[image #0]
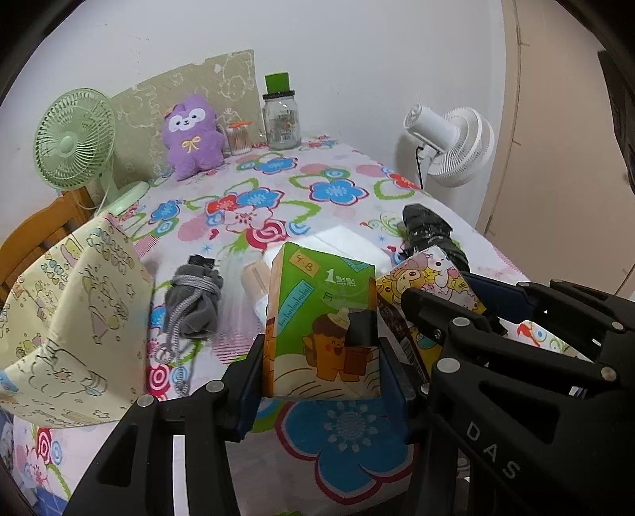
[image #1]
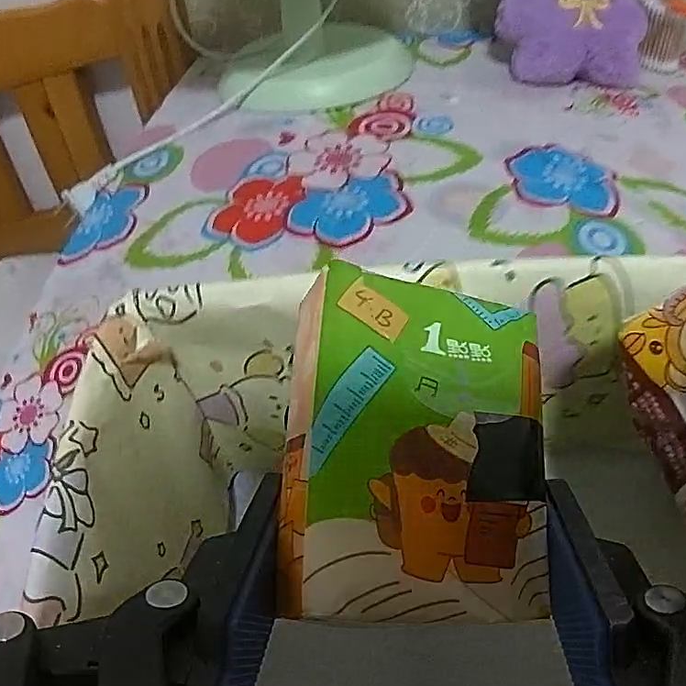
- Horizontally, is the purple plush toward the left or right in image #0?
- Left.
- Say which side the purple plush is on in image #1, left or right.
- Right.
